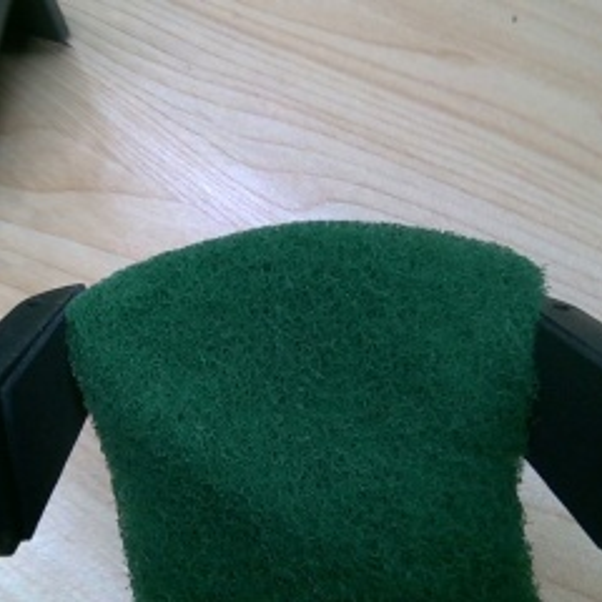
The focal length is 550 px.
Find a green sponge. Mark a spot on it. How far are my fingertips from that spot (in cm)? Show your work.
Where the fingertips would meet: pixel (288, 332), depth ≈ 11.2 cm
Green sponge: pixel (302, 357), depth ≈ 7.9 cm
Forward = object depth - fingertip depth = 7.9 - 11.2 = -3.3 cm
Right of the fingertips ≈ -0.1 cm
Down from the fingertips ≈ 0.2 cm
Total distance = √(forward² + right² + down²) = √((-3.3)² + (-0.1)² + 0.2²) = 3.3 cm
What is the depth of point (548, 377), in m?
0.081
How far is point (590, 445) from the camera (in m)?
0.073
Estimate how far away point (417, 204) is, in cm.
16.7
